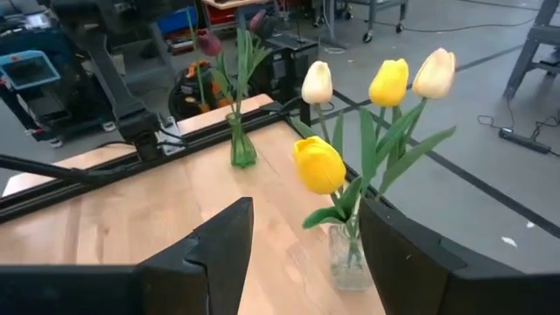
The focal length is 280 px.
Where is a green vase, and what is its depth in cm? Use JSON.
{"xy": [243, 152], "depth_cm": 64.0}
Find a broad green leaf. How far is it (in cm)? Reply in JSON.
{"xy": [391, 174], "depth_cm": 31.9}
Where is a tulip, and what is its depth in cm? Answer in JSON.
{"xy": [319, 163], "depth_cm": 19.2}
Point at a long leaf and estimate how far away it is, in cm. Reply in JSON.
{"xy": [368, 138], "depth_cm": 30.0}
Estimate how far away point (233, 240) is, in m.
0.074
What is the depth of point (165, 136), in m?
0.768
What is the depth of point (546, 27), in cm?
196.8
